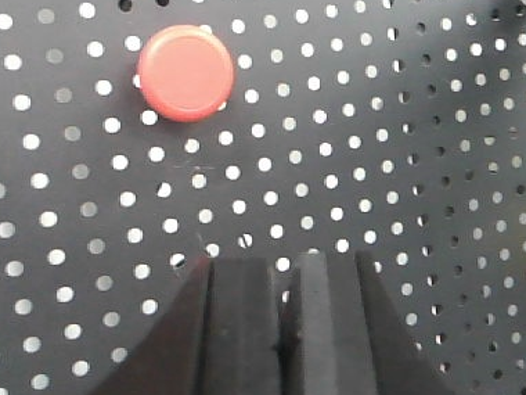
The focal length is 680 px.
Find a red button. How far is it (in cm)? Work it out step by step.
Pixel: (184, 67)
Opposite edges: (150, 38), (219, 107)
Size in the image = √((219 - 150)² + (107 - 38)²) = 98 px
Real size ≈ 4.1 cm
Distance = focal length · real size / size in the image = 680 · 4.1 / 98 = 28.4 cm
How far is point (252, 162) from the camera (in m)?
0.313
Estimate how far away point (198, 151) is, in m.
0.303
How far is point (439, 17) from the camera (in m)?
0.348
